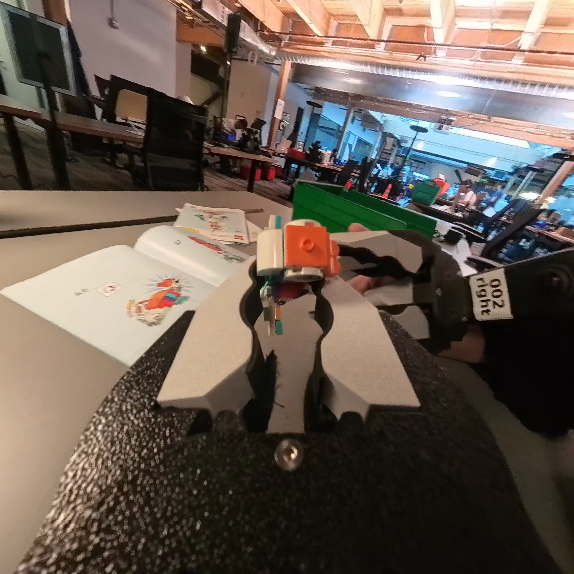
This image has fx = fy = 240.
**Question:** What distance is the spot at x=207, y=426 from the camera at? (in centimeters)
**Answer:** ~6.5 centimeters

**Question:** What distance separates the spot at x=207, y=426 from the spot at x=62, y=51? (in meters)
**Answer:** ~2.157 meters

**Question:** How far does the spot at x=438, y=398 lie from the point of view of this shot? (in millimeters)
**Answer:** ~64 millimeters

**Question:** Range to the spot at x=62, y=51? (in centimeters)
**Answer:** ~129.9 centimeters

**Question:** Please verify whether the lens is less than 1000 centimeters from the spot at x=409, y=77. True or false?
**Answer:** true

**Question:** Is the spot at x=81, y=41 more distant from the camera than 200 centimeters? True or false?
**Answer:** true

